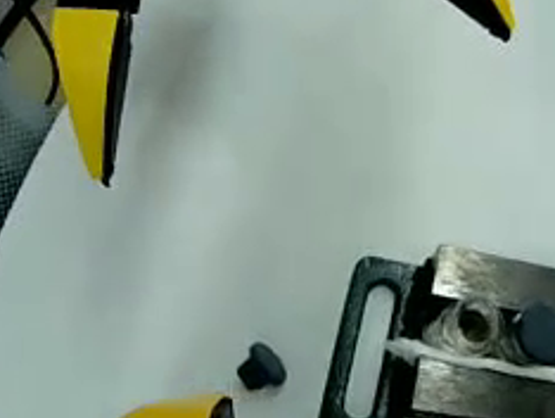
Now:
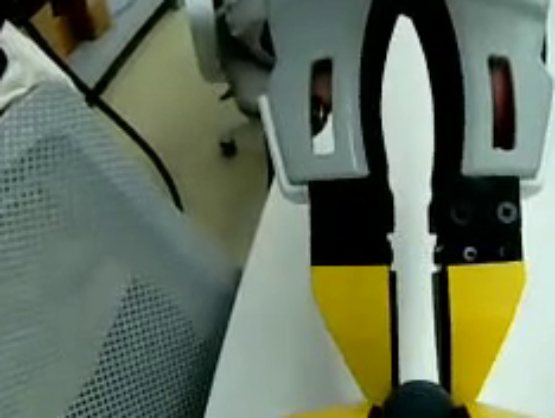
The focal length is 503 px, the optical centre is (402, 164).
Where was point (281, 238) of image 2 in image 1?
hidden
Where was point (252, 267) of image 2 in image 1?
[64, 117]
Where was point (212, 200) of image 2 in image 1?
hidden
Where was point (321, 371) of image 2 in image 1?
[89, 236]
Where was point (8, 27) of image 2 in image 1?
out of view
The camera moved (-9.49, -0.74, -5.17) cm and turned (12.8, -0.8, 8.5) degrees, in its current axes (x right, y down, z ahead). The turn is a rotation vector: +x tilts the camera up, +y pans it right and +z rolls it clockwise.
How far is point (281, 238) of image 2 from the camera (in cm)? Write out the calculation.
Match in image 1: hidden, so can't triangulate
Depth by eye ≈ 30.2 cm
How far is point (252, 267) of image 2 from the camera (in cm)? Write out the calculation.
Match in image 1: (64, 117)
Lens distortion: too large to triangulate
Depth by eye ≈ 28.6 cm
